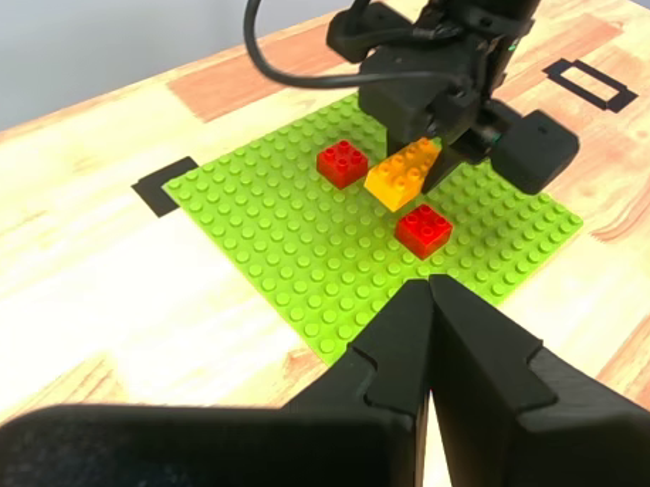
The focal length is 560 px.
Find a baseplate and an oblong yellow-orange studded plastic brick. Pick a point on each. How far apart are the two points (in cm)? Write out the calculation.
Baseplate: at (314, 244), depth ≈ 43.1 cm
Oblong yellow-orange studded plastic brick: at (396, 181), depth ≈ 42.4 cm
Gap across the image ≈ 8.0 cm
Depth gap = 43.1 - 42.4 = 0.7 cm
Straight-line distance = sqrt(gap across the image^2 + depth gap^2) = sqrt(8.0^2 + 0.7^2) = 8.0 cm
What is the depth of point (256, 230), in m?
0.433
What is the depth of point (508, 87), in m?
0.619
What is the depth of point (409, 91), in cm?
31.4
